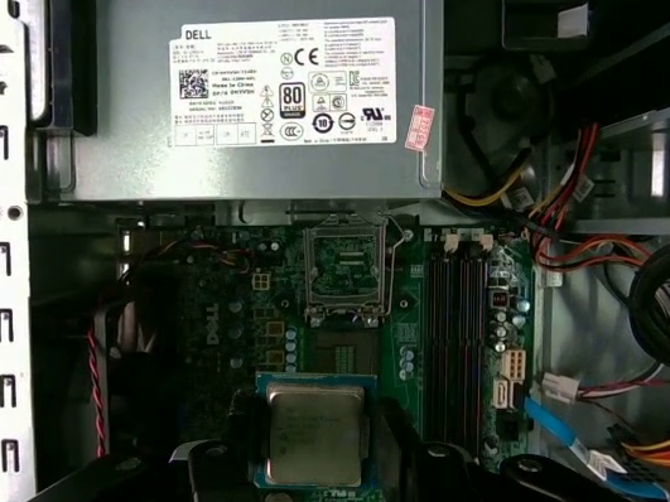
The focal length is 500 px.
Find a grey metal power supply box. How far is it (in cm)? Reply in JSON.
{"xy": [263, 81], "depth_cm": 17.2}
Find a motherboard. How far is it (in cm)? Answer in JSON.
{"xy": [332, 315], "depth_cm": 31.6}
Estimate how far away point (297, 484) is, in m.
0.159
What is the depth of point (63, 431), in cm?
17.9
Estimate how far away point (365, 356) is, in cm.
31.6
